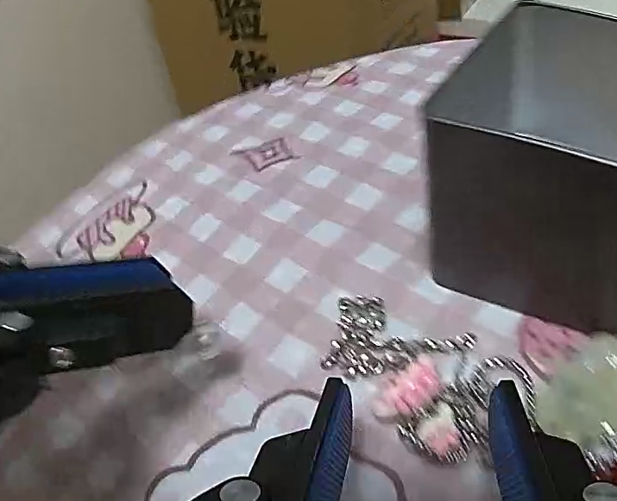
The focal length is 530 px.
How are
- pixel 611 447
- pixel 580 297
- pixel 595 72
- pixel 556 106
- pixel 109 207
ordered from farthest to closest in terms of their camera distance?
1. pixel 109 207
2. pixel 556 106
3. pixel 595 72
4. pixel 580 297
5. pixel 611 447

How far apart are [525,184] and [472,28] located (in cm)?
104.1

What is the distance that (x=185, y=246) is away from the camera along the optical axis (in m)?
0.216

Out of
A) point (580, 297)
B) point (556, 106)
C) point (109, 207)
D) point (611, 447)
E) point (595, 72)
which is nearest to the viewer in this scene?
point (611, 447)

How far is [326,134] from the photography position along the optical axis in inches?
9.83

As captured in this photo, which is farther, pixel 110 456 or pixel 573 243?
pixel 110 456

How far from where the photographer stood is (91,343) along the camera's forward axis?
11.0cm

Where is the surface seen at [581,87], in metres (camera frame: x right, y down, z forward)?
(0.106, -0.067, 0.186)

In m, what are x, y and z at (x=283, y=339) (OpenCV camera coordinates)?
(-0.009, 0.029, 0.175)

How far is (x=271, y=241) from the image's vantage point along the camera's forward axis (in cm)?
20.7

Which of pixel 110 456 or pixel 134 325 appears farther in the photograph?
pixel 110 456

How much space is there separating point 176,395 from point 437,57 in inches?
8.96

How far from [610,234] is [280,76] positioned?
817 millimetres

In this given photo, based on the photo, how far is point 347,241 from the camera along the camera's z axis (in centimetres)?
19.9

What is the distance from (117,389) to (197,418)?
0.113ft

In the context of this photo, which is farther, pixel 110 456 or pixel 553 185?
pixel 110 456

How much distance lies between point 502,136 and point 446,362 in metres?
0.071

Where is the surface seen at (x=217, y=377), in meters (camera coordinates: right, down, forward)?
(-0.030, 0.041, 0.170)

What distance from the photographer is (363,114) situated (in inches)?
10.07

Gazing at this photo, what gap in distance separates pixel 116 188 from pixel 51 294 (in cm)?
14.2

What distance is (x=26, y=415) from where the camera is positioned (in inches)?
6.81

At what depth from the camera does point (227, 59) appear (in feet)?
2.958

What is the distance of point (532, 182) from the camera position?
0.125 m
